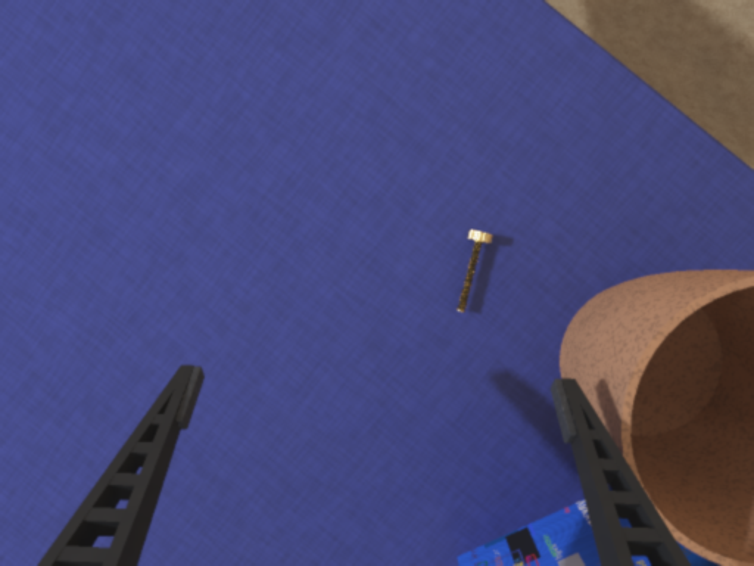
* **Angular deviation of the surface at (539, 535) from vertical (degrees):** 0
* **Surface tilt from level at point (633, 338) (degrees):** 90
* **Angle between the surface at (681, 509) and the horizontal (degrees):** 88
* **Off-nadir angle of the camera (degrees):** 5
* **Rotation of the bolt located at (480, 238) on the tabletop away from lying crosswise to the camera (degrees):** 76
